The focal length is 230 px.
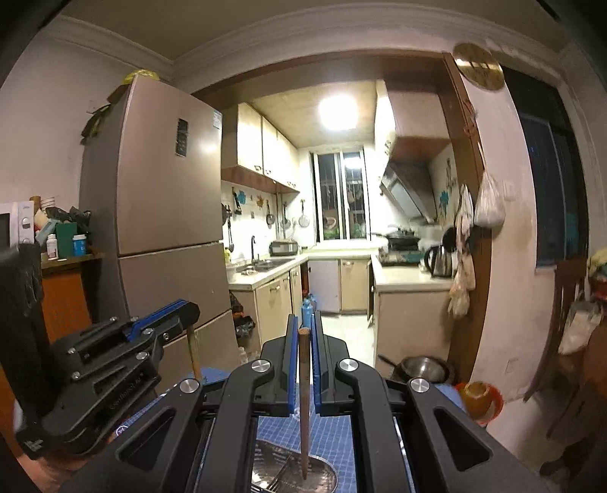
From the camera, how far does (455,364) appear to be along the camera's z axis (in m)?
1.15

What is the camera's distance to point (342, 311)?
2.96 metres

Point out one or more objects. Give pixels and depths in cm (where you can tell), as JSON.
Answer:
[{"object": "fork", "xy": [274, 485]}, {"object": "dark brown chopstick", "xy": [304, 410]}, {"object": "steel pot", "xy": [421, 370], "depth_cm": 121.9}, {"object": "steel dish", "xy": [323, 474]}, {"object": "orange bowl", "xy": [480, 398], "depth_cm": 73.0}, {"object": "fridge", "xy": [159, 212], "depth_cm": 74.0}]

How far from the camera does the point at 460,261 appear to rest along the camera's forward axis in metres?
1.03

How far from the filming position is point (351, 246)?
315.8 cm

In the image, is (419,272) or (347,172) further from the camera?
(347,172)

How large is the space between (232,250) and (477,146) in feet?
7.11

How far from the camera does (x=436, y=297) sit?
1229 millimetres

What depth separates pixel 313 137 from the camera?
9.295ft

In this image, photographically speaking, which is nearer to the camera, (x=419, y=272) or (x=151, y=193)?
(x=151, y=193)

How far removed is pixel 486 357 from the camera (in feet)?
3.02

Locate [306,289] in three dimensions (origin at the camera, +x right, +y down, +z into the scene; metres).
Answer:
(0.054, 0.385, 2.942)

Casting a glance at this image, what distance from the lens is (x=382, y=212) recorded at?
3077 mm

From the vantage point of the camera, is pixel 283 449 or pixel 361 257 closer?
pixel 283 449

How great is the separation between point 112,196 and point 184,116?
47.4 centimetres

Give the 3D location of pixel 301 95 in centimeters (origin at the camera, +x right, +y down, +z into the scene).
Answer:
(-1.3, -148.1, 175.2)

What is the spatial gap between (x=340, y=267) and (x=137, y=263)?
95.74 inches

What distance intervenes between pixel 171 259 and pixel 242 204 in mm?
1808
